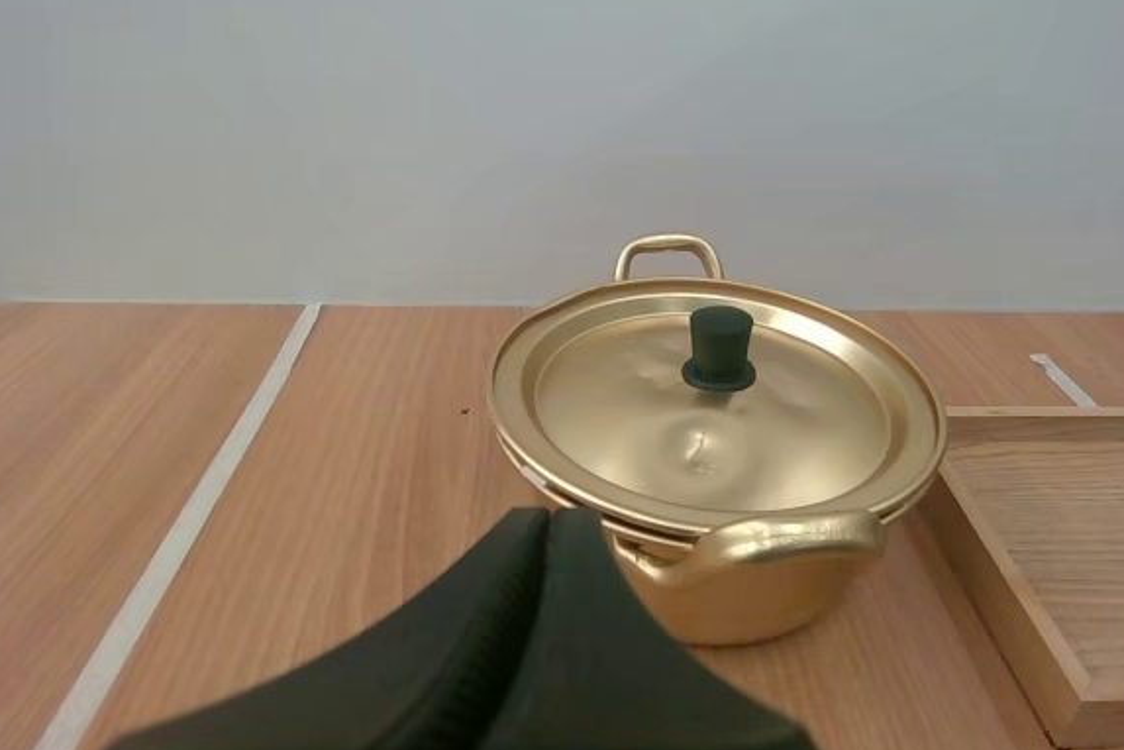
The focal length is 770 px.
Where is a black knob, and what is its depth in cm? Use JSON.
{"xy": [718, 352], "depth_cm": 27.3}
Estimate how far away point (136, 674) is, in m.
0.255
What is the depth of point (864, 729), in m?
0.249
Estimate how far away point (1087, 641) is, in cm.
27.4
